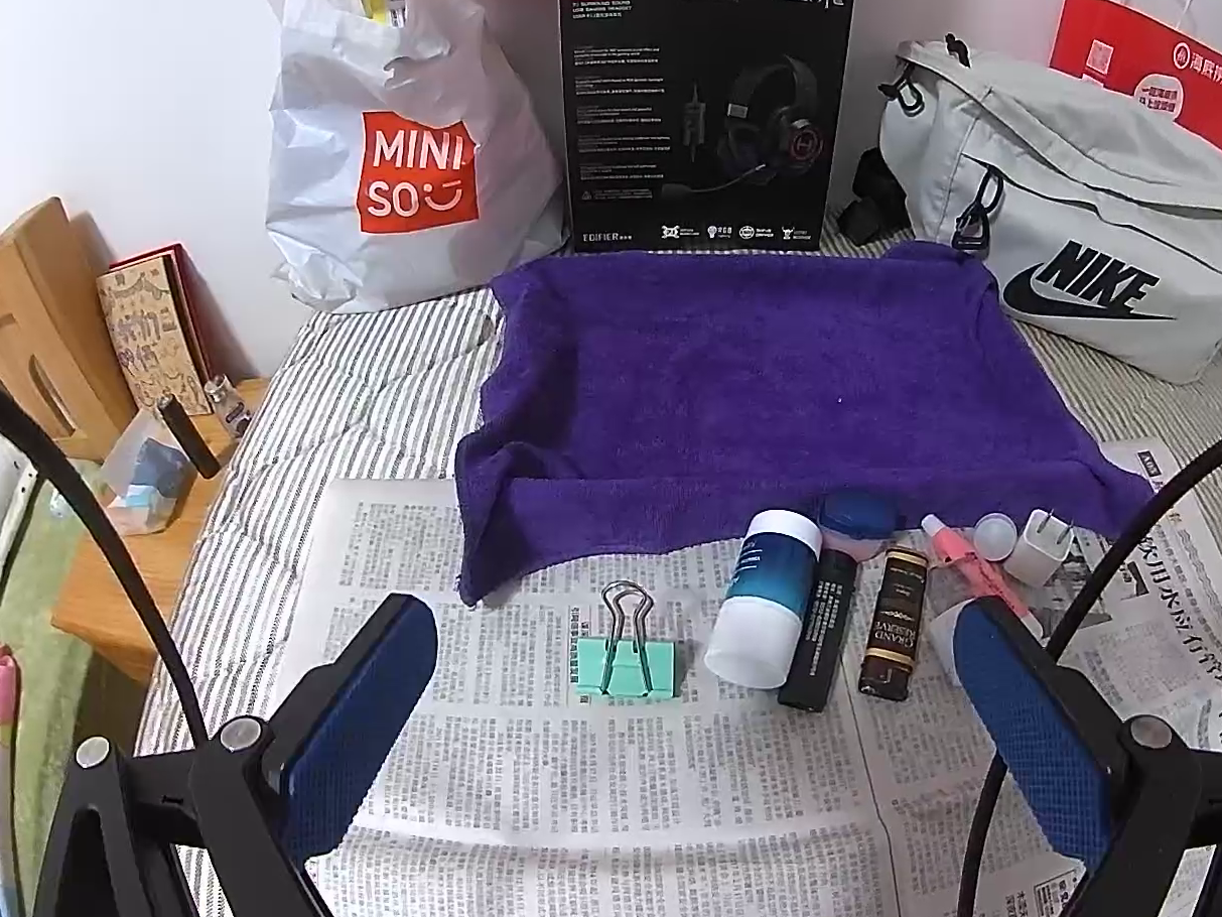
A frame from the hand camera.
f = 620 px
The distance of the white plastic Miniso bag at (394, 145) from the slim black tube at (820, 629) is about 15 inches.
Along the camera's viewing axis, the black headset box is 16 inches out.
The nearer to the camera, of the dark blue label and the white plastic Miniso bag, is the dark blue label.
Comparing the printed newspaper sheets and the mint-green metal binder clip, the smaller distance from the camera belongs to the printed newspaper sheets.
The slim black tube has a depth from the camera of 10 inches.
